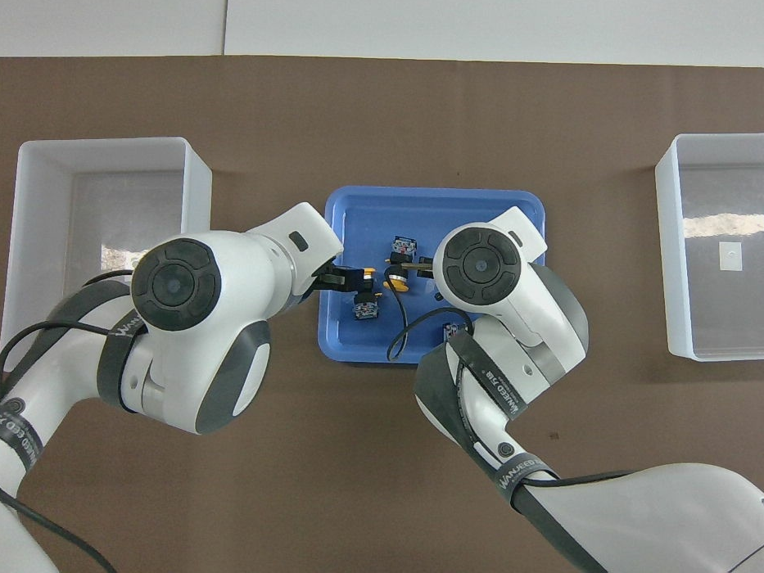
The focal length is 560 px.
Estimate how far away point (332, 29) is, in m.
0.938
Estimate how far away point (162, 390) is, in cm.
46.4
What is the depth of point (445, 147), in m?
0.912
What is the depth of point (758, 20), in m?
0.954
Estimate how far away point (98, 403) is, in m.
0.844
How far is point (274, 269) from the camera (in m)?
0.523
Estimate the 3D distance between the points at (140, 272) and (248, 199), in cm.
48.5
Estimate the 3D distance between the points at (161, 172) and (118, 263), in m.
0.158
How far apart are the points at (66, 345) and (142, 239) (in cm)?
47.0
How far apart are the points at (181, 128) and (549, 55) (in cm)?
61.6
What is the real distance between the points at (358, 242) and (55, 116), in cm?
54.6
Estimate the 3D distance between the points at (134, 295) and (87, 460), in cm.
55.2
